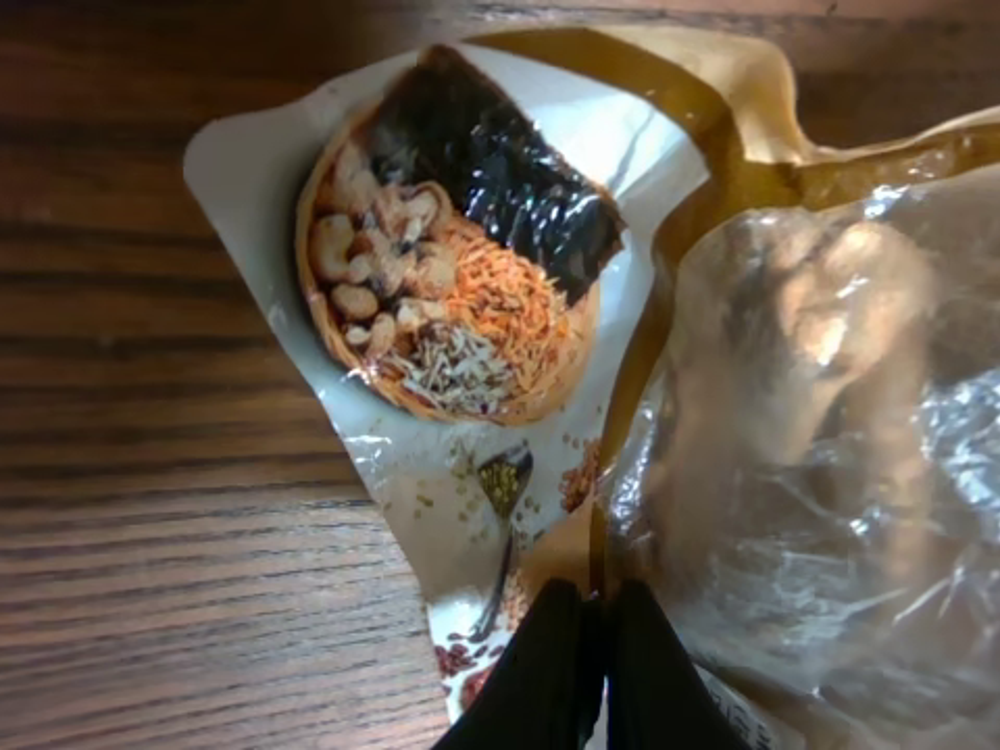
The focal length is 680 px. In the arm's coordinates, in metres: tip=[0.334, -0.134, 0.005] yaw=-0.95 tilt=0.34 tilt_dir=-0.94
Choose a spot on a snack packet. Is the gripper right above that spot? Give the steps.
Snack packet: pixel (813, 396)
Where the gripper would land: (553, 561)
Error right in the picture: about 0.044 m
Error up in the picture: about 0.022 m
Picture right, in the arm's axes = (cos(yaw), sin(yaw)) = (cos(-0.95), sin(-0.95)) = (0.582, -0.813)
Picture up, in the arm's axes = (-sin(yaw), cos(yaw)) = (0.813, 0.582)
Move = error right * picture right + error up * picture up = 0.044 * (0.582, -0.813) + 0.022 * (0.813, 0.582) = (0.043, -0.023) m
New position = tip + move = (0.334, -0.134) + (0.043, -0.023) = (0.377, -0.157) m
Distance to move = sqrt(0.043^2 + (-0.023)^2) = 0.049 m
Lined up (within 0.02 m)? 0.049 >= 0.02, so no
